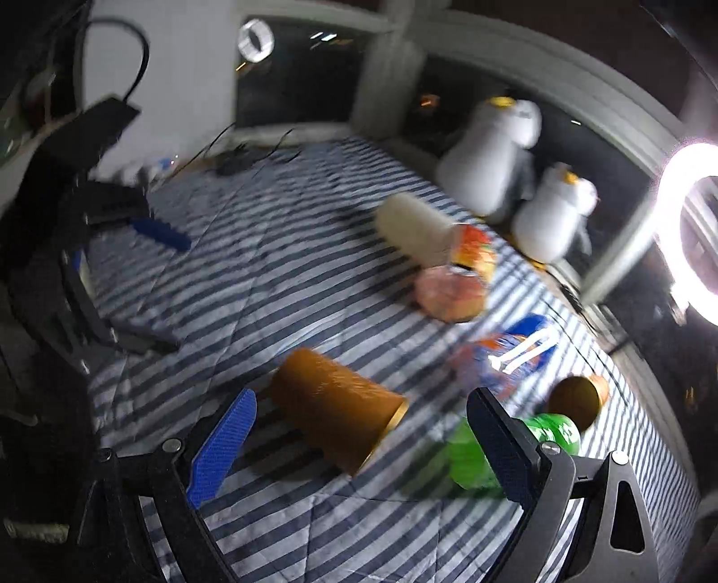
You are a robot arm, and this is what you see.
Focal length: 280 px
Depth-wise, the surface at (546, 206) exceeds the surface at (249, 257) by 87 mm.
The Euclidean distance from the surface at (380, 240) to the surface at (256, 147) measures 333 mm.
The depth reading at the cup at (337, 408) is 162 mm.
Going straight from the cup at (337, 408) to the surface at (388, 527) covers 113 mm.
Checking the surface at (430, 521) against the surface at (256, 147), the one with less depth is the surface at (430, 521).
